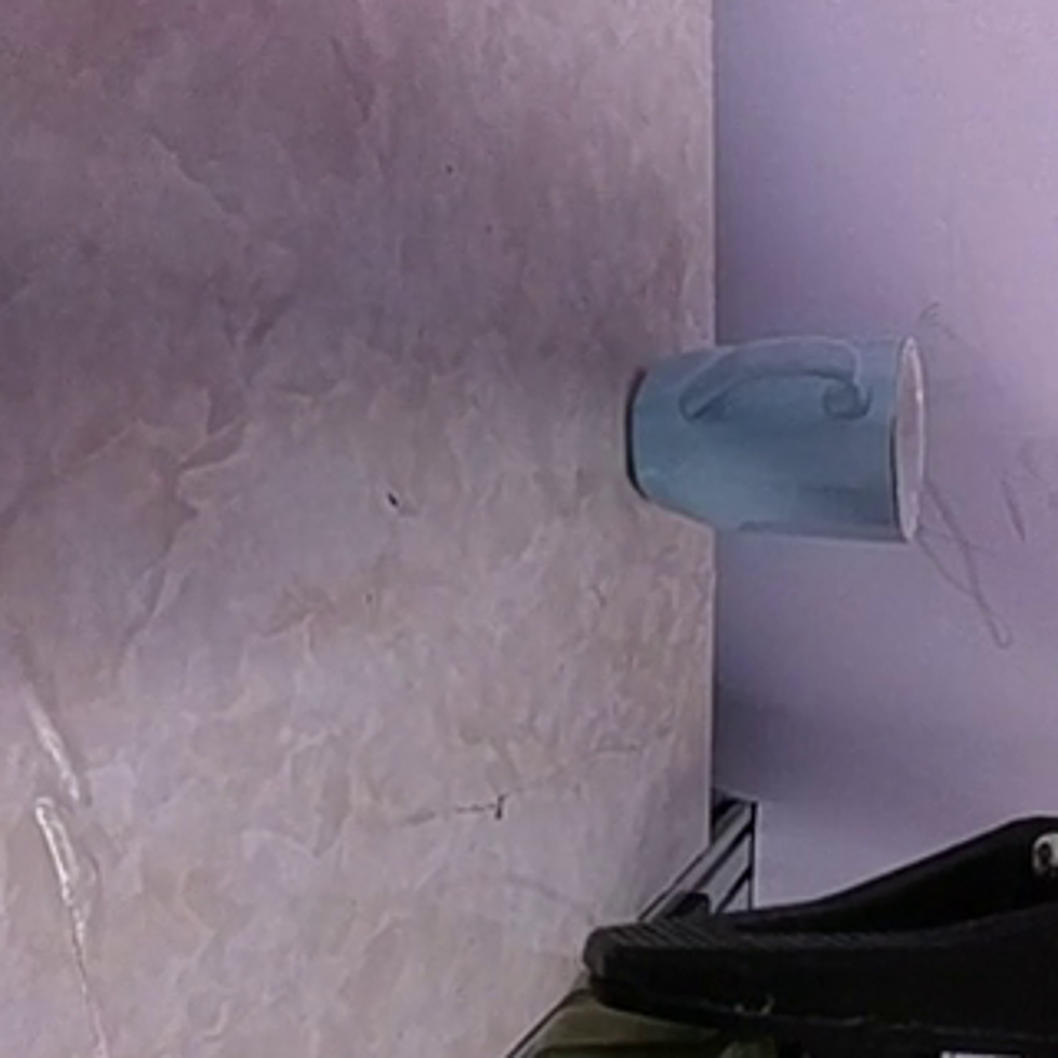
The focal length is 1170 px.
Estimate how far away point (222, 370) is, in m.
0.240
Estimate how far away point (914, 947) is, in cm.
10.1
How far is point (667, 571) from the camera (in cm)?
52.9
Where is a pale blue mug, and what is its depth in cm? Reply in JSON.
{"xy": [789, 433], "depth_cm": 42.4}
